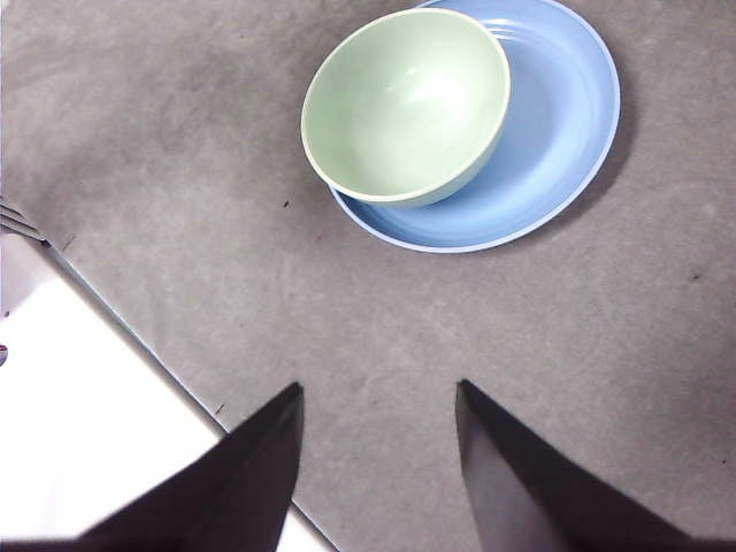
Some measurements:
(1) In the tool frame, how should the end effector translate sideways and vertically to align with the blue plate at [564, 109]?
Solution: right 12.5 cm, up 4.9 cm
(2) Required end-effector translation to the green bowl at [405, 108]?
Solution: right 2.0 cm, up 4.8 cm, forward 29.5 cm
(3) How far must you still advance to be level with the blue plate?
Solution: 26.3 cm
